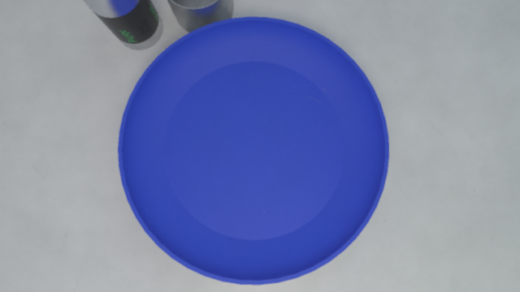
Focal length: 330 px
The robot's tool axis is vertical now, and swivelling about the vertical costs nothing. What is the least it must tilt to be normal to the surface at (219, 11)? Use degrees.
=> 90
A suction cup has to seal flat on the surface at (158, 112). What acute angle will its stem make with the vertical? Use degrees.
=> 28
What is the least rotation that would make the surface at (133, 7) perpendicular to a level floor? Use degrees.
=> 0
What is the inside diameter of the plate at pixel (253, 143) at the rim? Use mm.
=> 233
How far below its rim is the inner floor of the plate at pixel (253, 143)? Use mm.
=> 27
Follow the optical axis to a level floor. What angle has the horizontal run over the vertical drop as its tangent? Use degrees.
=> 8
